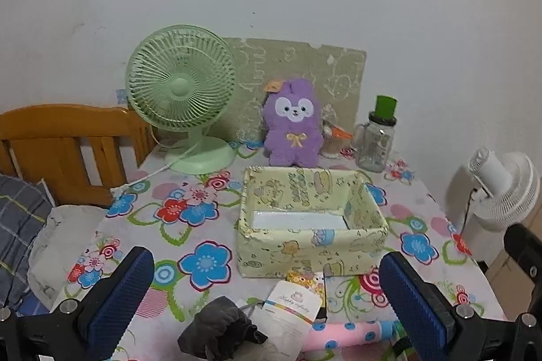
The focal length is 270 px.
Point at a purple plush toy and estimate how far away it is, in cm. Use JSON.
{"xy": [293, 124], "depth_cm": 62.3}
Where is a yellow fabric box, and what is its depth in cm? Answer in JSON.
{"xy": [308, 216], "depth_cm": 48.0}
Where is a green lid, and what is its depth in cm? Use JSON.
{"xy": [385, 107], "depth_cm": 58.3}
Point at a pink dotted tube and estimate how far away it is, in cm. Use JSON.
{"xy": [349, 333], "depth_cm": 27.3}
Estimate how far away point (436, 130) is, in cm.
74.3
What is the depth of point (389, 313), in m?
0.318
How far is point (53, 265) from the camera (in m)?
0.426
